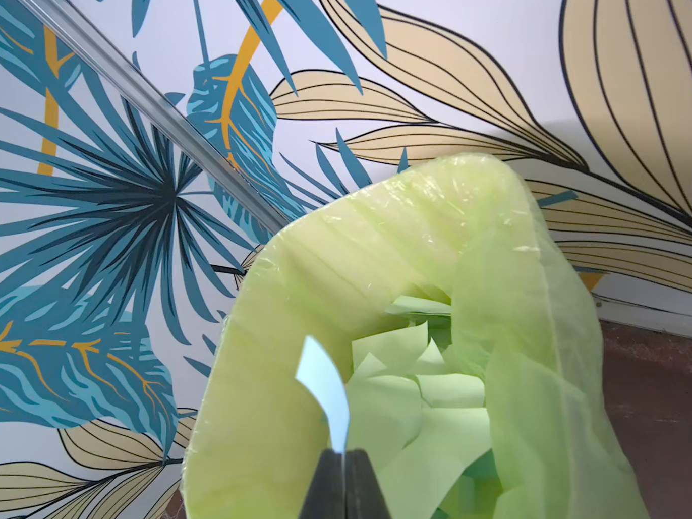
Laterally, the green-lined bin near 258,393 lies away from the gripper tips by 6.3 centimeters left.
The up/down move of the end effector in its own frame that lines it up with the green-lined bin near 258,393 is 9.9 centimeters down.
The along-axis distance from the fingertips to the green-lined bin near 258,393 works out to 12.4 centimeters.
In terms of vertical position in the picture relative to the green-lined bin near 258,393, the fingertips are further down.
